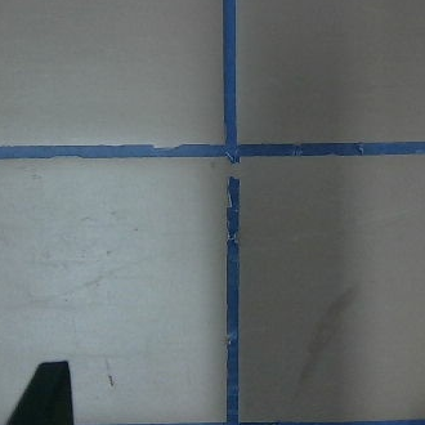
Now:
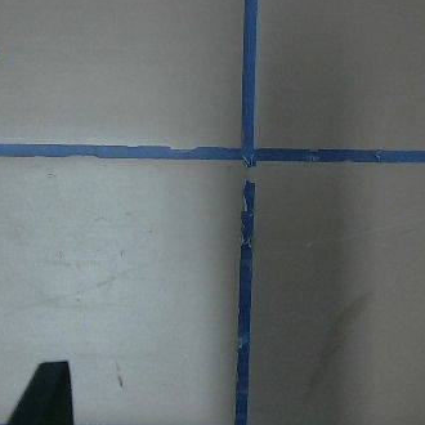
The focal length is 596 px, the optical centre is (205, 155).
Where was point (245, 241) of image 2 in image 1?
[231, 237]
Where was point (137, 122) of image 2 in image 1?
[119, 122]
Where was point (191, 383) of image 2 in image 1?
[181, 380]
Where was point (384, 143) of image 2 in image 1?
[367, 136]
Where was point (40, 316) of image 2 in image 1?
[29, 317]
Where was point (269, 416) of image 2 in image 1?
[261, 411]
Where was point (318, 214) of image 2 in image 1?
[303, 208]
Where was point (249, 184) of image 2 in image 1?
[233, 181]
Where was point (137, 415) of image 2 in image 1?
[128, 413]
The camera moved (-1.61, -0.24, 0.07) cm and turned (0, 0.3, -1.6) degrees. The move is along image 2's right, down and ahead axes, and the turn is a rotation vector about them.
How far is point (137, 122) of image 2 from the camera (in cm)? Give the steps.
Match in image 1: (119, 122)
Lens distortion: small
Without the rotation = (119, 122) rotated by (0, -0.3, 1.6) degrees = (117, 120)
Shift in x = 117 − 137 = -20 px
Pixels from centre = 117 − 205 = -88 px
Depth = (focal length × move right − pixels from centre × move ahead) / shift = (596 × (-1.61) − (-88) × 0.07) / (-20) = (-959.56 − (-6.16)) / (-20) = -953.4 / (-20) = 47.7 cm
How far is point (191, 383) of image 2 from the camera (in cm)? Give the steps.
Match in image 1: (181, 380)
Lens distortion: small
Without the rotation = (181, 380) rotated by (0, -0.3, 1.6) degrees = (172, 379)
Shift in x = 172 − 191 = -19 px
Pixels from centre = 172 − 205 = -33 px
Depth = (focal length × move right − pixels from centre × move ahead) / shift = (596 × (-1.61) − (-33) × 0.07) / (-19) = (-959.56 − (-2.31)) / (-19) = -957.25 / (-19) = 50.4 cm
